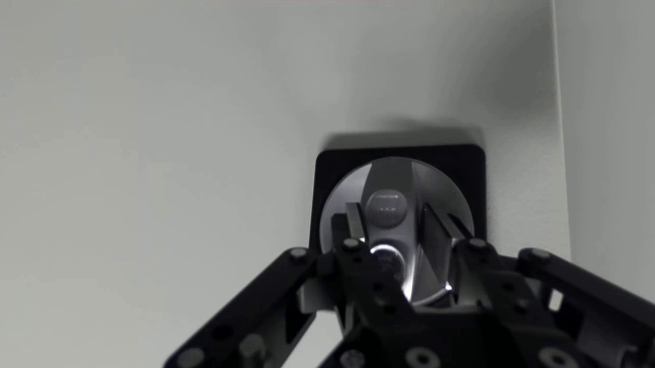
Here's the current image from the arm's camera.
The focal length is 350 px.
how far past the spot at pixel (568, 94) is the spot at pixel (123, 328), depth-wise Something like 4.6 cm.
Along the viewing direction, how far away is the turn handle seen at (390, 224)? Depth: 17.2 cm.
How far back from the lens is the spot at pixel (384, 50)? Close to 24.0 cm.
